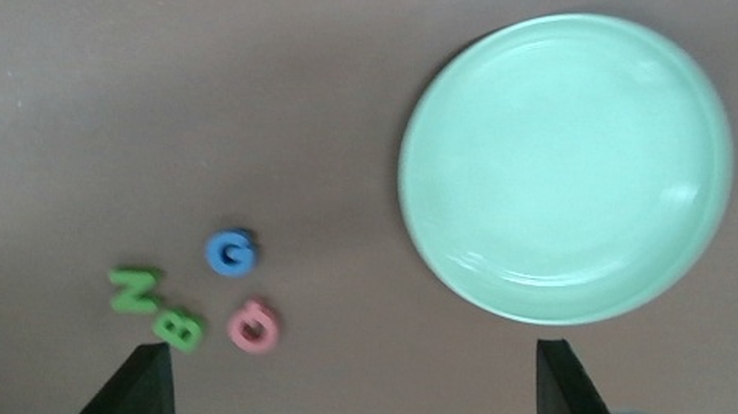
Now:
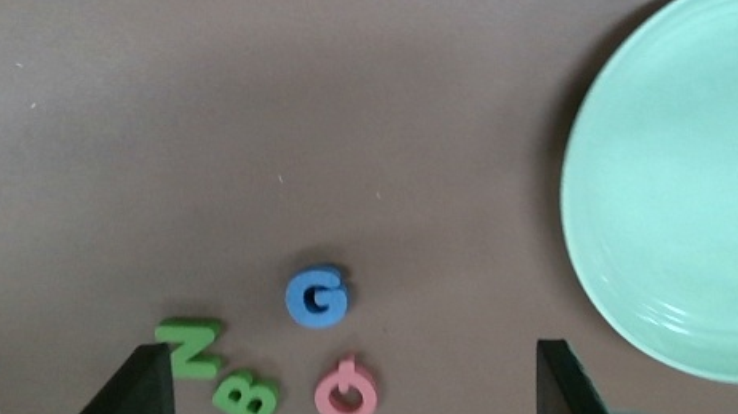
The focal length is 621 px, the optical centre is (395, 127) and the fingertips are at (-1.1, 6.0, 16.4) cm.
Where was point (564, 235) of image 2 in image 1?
[404, 212]
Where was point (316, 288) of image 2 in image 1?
[230, 246]
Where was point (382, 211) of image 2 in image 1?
[279, 190]
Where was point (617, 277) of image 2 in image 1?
[452, 247]
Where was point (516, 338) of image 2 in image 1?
[382, 290]
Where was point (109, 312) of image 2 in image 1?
[75, 260]
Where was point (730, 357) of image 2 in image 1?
[540, 307]
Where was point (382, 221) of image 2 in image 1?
[279, 197]
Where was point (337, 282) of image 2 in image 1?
[246, 242]
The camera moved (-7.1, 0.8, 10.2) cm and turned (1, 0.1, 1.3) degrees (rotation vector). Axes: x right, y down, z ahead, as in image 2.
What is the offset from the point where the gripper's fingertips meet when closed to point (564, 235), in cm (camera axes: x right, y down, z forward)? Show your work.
Same point in image 1: (404, 212)
Lens distortion: small
Without the rotation = (404, 212) rotated by (-1, -0.1, -1.3) degrees = (405, 223)
Shift in x = 405 - 564 = -159 px
Pixels from centre = 405 - 395 = 10 px
Depth = (focal length * move right - pixels from centre * move ahead) / shift = (621 * (-7.1) - 10 * 10.2) / (-159) = (-4409.1 - 102) / (-159) = -4511.1 / (-159) = 28.4 cm
Right of the camera = (x - centre x) * depth / focal length = (564 - 395) * 28.4 / 621 = 7.7 cm
Down from the camera = (y - centre y) * depth / focal length = (235 - 127) * 28.4 / 621 = 4.9 cm
Offset = (right, down, depth) - fingertips = (7.7, 4.9, 28.4) - (-1.1, 6.0, 16.4) = (8.8, -1.1, 12.0) cm
Would the fingertips close on that exact spot? no
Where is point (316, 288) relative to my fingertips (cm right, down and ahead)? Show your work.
Same point in image 1: (230, 246)
Lens distortion: small
Without the rotation = (230, 246) rotated by (-1, -0.1, -1.3) degrees = (231, 261)
Shift in x = 231 - 316 = -85 px
Pixels from centre = 231 - 395 = -164 px
Depth = (focal length * move right - pixels from centre * move ahead) / shift = (621 * (-7.1) - (-164) * 10.2) / (-85) = (-4409.1 - (-1672.8)) / (-85) = -2736.3 / (-85) = 32.2 cm
Right of the camera = (x - centre x) * depth / focal length = (316 - 395) * 32.2 / 621 = -4.1 cm
Down from the camera = (y - centre y) * depth / focal length = (288 - 127) * 32.2 / 621 = 8.3 cm
Offset = (right, down, depth) - fingertips = (-4.1, 8.3, 32.2) - (-1.1, 6.0, 16.4) = (-3.0, 2.3, 15.8) cm
Would the fingertips close on that exact spot? no
